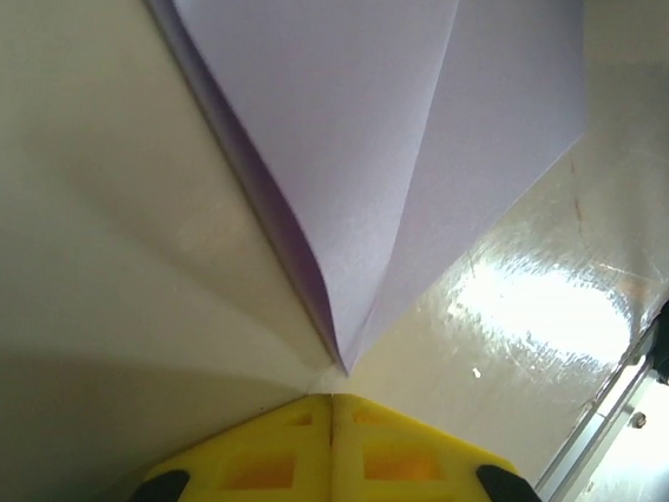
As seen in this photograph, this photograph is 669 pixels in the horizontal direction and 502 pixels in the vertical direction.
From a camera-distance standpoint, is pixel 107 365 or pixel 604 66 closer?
pixel 107 365

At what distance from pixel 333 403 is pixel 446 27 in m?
0.071

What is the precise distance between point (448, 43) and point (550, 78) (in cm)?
4.1

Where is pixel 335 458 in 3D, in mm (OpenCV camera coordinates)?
(0, 30, 67)

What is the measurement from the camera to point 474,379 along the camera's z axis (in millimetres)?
135

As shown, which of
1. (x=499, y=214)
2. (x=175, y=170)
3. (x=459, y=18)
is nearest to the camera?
(x=175, y=170)

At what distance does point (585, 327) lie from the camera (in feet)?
0.602

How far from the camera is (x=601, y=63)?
0.126 metres

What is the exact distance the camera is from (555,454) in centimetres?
20.9

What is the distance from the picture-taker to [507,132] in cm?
10.7

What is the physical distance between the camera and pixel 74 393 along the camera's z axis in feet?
0.199

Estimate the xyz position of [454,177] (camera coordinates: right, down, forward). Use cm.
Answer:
(2.6, -1.6, 9.9)

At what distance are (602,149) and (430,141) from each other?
3.30 inches

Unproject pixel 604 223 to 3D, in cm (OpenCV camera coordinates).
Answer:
(9.5, -0.9, 16.3)

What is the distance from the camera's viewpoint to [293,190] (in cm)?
7.2

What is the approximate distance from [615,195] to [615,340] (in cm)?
8.7

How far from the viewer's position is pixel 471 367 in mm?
131

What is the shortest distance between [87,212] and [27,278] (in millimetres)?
10

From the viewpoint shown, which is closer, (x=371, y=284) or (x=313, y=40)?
(x=313, y=40)

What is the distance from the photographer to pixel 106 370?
0.062 m

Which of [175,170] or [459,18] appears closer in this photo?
[175,170]

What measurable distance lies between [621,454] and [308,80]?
33.3 centimetres

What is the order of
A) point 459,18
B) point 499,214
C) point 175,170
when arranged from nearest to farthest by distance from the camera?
1. point 175,170
2. point 459,18
3. point 499,214
